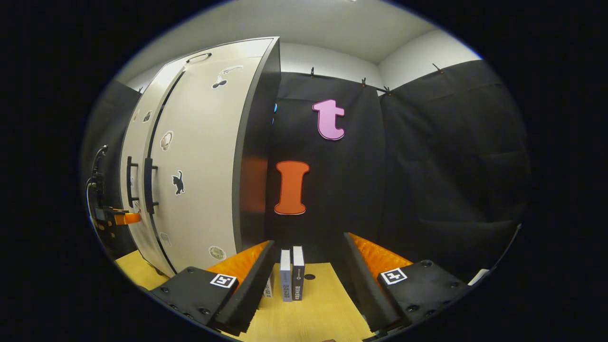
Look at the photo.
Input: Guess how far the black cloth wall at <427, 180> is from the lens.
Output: 569 millimetres
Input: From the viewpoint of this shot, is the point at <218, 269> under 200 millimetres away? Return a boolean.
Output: True
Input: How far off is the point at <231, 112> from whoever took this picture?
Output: 286 millimetres
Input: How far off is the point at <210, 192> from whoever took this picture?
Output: 274 millimetres
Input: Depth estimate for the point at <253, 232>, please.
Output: 404 millimetres
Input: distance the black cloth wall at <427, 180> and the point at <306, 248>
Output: 756 millimetres
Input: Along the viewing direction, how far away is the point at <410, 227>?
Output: 613 millimetres
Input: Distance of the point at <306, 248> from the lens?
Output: 742 millimetres
